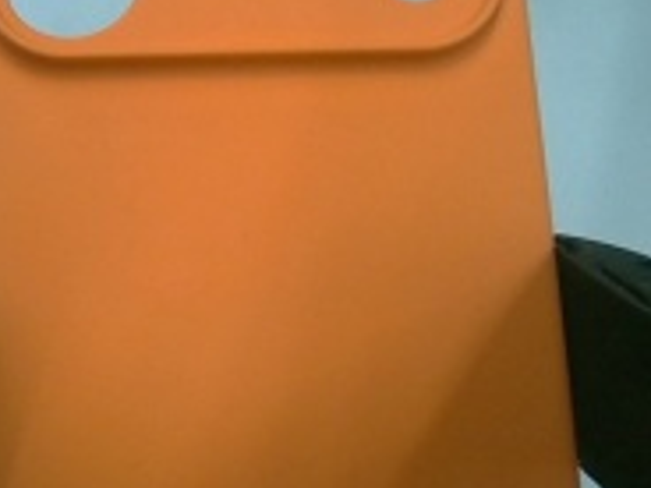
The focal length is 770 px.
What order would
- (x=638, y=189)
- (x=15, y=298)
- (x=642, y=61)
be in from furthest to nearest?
1. (x=642, y=61)
2. (x=638, y=189)
3. (x=15, y=298)

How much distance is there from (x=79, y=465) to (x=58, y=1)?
0.744 feet

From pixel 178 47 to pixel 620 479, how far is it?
0.065m

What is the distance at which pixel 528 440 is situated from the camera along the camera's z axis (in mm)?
88

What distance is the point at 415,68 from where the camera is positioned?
93 millimetres

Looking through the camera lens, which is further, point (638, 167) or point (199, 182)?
point (638, 167)

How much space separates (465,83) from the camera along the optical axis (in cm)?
9.4

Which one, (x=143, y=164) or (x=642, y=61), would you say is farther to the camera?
(x=642, y=61)

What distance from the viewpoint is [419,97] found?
9.3 centimetres

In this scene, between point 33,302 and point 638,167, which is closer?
point 33,302

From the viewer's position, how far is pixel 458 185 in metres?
0.092

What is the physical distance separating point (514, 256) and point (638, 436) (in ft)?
0.072

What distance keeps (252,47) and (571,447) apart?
5.6 cm

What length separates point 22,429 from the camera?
0.077 m

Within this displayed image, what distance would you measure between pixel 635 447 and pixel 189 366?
4.4 centimetres

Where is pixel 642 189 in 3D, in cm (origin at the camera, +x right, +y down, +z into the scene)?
(9.4, -1.7, 25.9)

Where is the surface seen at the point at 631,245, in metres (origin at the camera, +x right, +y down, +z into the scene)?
(0.088, 0.000, 0.250)

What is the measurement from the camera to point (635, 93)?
10.85 inches

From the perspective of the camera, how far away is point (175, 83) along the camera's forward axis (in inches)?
3.43

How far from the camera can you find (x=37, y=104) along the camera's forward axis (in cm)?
8.4

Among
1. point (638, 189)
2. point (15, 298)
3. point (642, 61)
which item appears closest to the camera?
point (15, 298)

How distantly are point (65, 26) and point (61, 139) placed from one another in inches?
7.73

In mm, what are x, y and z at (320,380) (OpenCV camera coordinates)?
(-1, 15, 84)
